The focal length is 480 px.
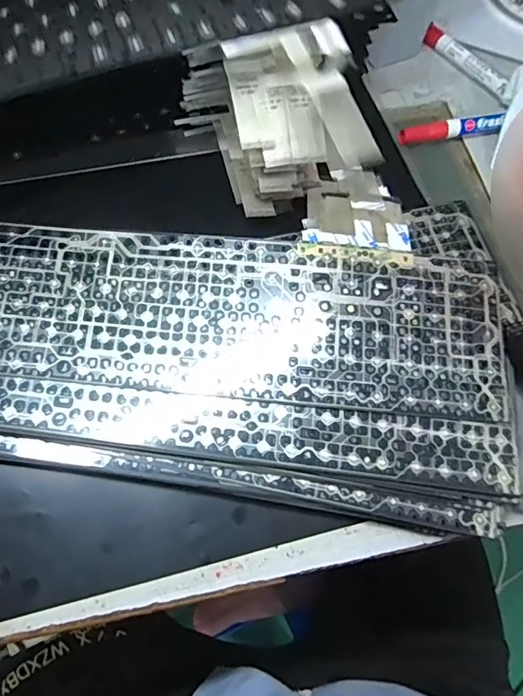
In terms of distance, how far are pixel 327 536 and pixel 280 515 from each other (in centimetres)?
3.6

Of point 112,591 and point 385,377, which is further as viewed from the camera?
point 385,377

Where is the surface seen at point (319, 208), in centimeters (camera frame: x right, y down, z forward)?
(4.8, -11.8, 41.4)

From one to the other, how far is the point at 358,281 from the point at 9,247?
265 mm

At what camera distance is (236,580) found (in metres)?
0.310

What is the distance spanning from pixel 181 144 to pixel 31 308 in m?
0.218

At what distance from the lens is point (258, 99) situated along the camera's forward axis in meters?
0.356

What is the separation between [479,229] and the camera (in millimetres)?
442

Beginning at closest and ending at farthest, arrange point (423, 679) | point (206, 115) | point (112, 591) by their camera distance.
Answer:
point (112, 591) < point (206, 115) < point (423, 679)

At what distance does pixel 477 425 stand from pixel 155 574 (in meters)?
0.240

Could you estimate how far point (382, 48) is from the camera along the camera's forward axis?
0.486m

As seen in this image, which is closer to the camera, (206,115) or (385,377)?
(385,377)

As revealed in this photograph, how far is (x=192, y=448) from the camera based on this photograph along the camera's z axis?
314 mm

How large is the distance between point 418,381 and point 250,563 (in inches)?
6.69

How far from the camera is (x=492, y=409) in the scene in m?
0.345

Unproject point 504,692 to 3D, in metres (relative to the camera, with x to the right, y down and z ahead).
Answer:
(0.272, 0.391, 0.558)

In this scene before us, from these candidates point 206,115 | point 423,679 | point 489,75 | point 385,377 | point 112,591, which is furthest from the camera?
point 423,679

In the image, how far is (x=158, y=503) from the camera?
319 millimetres

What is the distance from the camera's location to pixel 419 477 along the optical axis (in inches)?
12.89

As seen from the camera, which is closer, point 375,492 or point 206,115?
point 375,492

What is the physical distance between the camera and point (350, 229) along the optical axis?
382 mm

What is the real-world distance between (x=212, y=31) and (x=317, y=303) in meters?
0.194

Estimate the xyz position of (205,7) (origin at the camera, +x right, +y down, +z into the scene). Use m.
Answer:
(-0.039, -0.226, 0.320)
